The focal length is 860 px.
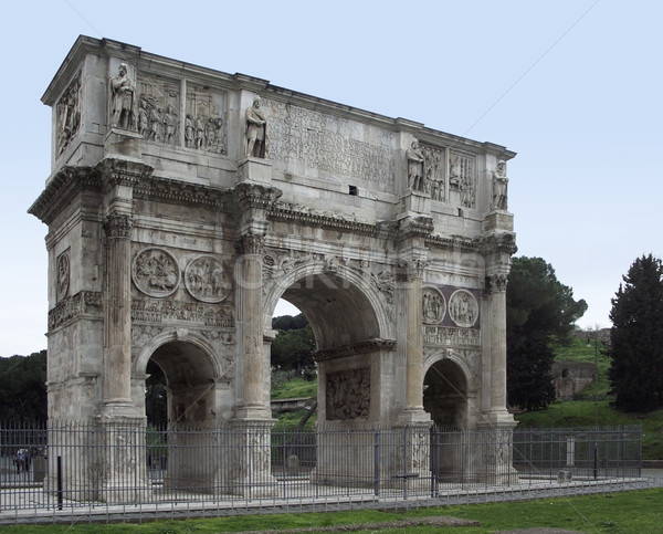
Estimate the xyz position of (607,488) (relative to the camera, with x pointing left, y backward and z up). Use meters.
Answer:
(-7.57, -23.73, -6.07)

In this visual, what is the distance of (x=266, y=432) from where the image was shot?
836 inches

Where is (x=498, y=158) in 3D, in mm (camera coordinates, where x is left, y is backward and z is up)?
(-5537, -28578, 3582)

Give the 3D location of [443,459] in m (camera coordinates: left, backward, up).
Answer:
(-3.54, -27.27, -6.07)

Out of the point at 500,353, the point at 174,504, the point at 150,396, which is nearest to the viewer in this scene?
the point at 174,504

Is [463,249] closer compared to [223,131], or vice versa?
[223,131]

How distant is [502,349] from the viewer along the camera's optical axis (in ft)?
87.9

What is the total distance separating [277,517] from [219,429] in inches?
204

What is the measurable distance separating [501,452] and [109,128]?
1454 centimetres

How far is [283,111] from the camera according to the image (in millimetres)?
23953

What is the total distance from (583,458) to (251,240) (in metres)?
16.7

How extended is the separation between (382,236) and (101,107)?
8.72 metres

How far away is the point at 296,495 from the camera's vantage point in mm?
21047

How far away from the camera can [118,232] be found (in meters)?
20.0

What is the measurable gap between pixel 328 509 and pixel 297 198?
349 inches

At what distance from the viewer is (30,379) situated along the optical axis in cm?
4919

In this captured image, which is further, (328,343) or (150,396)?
(150,396)

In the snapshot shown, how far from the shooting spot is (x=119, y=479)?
62.3 ft

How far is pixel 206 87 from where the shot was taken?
22.7 m

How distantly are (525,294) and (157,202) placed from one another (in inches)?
1225

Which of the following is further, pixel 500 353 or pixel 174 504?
pixel 500 353

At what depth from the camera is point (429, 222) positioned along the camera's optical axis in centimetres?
2502

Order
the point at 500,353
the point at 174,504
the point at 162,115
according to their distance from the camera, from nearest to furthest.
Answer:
the point at 174,504, the point at 162,115, the point at 500,353
